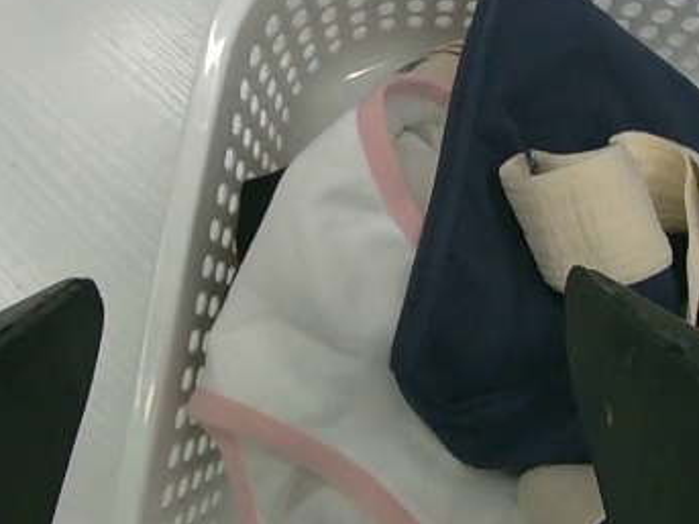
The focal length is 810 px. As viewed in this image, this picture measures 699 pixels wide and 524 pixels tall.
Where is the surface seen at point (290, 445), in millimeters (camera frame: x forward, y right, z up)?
(221, -16, -49)

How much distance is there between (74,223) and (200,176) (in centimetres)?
10.9

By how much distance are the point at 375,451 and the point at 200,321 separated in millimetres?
70

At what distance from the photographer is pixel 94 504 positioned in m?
0.315

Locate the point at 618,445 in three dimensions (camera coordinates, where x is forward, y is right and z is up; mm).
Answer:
(121, 40, -27)

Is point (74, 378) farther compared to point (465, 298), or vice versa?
point (465, 298)

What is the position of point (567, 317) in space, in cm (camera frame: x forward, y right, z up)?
(14.9, 4.0, -1.0)

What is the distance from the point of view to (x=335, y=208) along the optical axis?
0.706 feet

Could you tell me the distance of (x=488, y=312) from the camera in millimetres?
218

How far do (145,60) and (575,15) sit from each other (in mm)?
173

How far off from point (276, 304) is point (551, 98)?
0.333 ft

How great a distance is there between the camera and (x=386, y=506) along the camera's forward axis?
0.218 m

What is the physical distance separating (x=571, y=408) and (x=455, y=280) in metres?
0.045

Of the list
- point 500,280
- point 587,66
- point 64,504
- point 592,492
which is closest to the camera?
point 592,492

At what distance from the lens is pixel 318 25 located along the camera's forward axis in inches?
11.14

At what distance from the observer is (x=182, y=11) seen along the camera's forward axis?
0.327 meters

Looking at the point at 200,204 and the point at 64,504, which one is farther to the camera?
the point at 64,504

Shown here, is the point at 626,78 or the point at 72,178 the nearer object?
the point at 626,78

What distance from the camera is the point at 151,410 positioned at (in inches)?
9.13

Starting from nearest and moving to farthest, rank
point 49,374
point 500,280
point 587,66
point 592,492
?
1. point 49,374
2. point 592,492
3. point 500,280
4. point 587,66

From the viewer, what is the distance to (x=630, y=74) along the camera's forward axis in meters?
0.258

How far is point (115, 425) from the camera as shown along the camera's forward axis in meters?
0.316

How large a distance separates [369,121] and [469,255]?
0.045m
